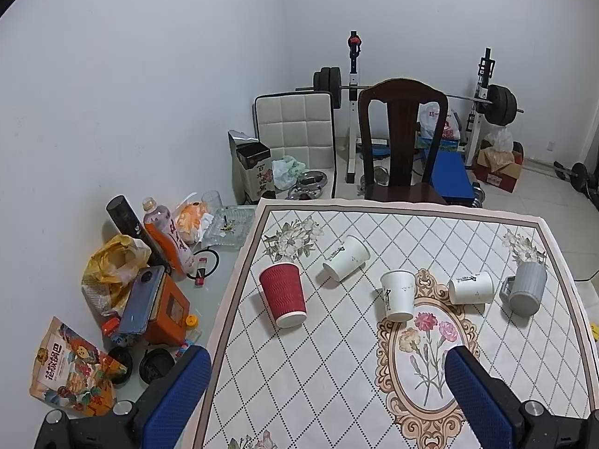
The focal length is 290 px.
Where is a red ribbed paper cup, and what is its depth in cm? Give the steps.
Pixel: (283, 295)
Endpoints: (276, 263), (288, 328)
Size in the image = sqrt((288 - 276)**2 + (328 - 263)**2) = 66 px
Physical size ~ 13.1 cm
Depth = focal length * physical size / size in the image = 290 * 13.1 / 66 = 57.6 cm
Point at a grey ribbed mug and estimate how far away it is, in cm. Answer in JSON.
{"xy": [527, 288], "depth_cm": 49.5}
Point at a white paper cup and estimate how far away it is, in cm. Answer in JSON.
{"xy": [397, 295], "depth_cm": 53.4}
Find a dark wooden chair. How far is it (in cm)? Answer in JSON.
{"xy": [401, 144], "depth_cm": 123.4}
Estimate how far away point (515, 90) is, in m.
1.708
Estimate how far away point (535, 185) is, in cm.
204.5
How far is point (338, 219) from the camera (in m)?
0.757
